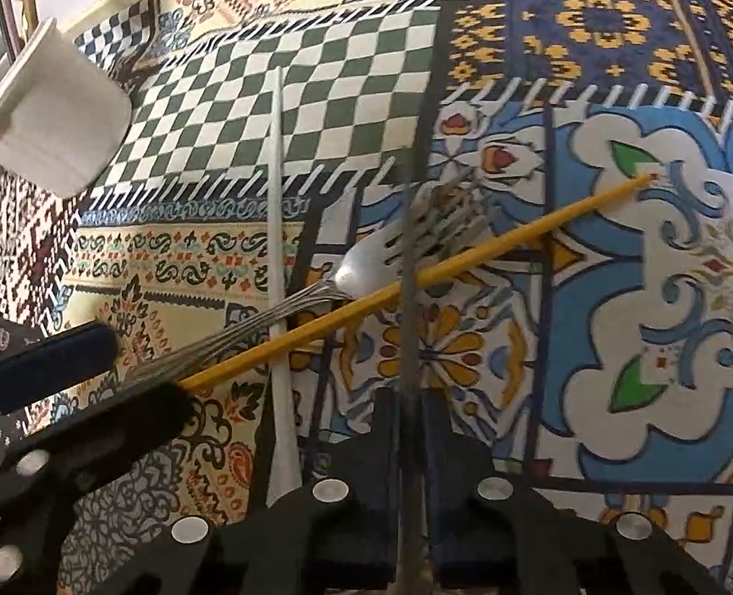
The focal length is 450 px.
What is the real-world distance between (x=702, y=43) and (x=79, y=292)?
331mm

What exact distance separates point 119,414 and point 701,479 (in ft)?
0.52

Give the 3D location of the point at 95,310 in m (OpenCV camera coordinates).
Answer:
(-0.139, 0.007, 0.198)

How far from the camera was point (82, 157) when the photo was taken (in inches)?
8.74

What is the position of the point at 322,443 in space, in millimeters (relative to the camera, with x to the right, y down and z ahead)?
(-14, 47, 137)

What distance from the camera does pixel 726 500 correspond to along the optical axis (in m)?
0.09

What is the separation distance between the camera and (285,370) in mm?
148

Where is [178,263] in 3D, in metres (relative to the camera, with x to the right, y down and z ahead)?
(-0.083, -0.015, 0.184)

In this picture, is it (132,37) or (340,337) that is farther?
(132,37)

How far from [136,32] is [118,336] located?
0.27 metres

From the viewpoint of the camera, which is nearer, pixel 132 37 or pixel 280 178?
pixel 280 178

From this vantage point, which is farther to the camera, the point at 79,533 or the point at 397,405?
the point at 79,533

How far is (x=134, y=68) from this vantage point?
0.27 meters

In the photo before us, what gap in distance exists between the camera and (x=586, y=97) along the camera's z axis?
14.0cm

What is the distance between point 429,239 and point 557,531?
0.10m

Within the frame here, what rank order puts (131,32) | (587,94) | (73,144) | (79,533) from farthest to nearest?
(131,32)
(73,144)
(79,533)
(587,94)

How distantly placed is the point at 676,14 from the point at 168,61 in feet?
1.00

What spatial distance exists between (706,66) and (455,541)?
0.20 m

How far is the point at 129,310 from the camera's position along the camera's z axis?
187 millimetres

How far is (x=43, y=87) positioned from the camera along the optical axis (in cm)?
17.6

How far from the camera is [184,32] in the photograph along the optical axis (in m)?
0.26

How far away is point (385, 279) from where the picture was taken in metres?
0.14

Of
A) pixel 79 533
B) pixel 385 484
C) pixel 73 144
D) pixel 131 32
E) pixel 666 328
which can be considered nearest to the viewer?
pixel 385 484
